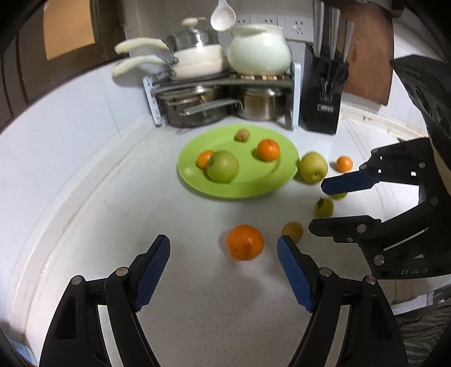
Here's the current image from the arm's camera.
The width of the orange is 0.042 m.
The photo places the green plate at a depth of 0.263 m.
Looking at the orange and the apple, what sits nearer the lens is the orange.
